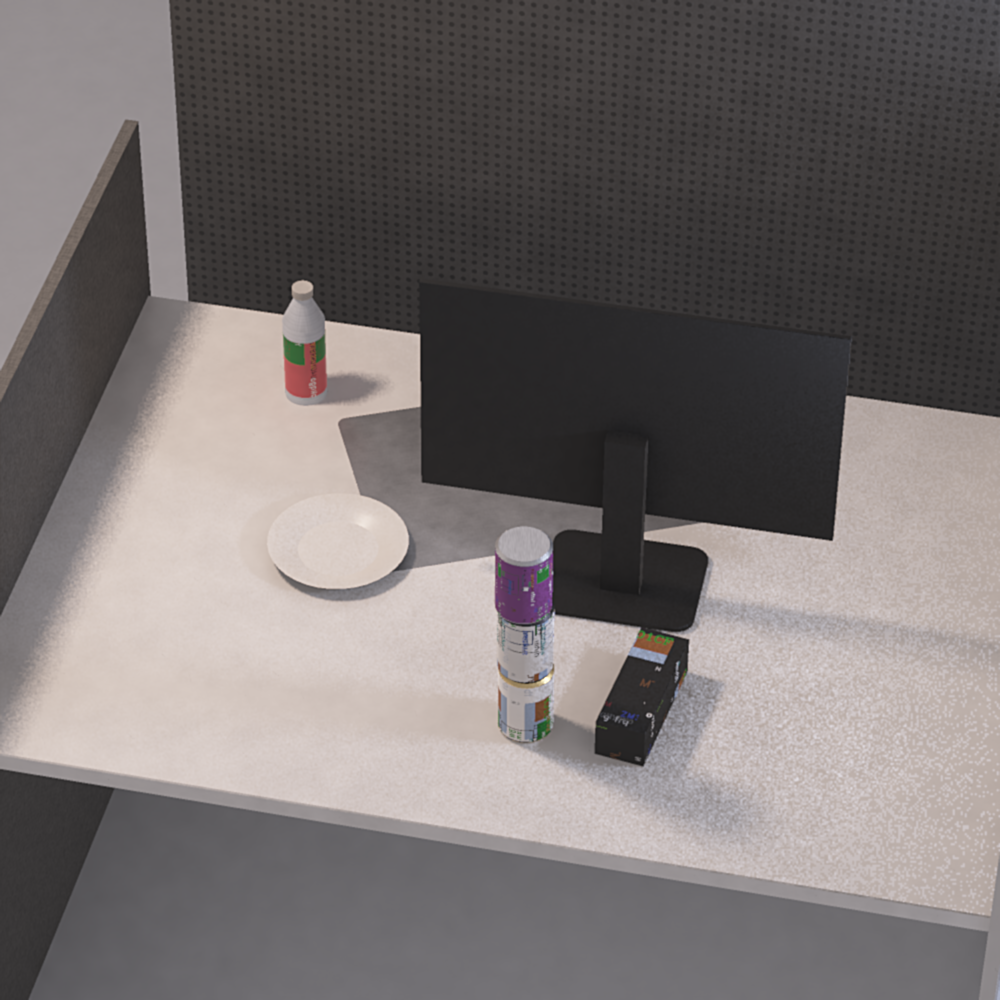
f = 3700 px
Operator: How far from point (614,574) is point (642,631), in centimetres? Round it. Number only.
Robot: 14
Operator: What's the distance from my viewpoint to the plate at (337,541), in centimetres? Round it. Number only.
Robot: 520
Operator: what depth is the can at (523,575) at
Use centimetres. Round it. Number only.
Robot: 470
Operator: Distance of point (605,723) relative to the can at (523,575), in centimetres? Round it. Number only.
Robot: 27
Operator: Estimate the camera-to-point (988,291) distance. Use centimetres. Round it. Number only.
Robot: 559
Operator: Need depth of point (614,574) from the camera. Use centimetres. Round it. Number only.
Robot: 510
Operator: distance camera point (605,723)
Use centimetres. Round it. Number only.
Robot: 486
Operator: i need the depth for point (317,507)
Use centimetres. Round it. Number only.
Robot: 524
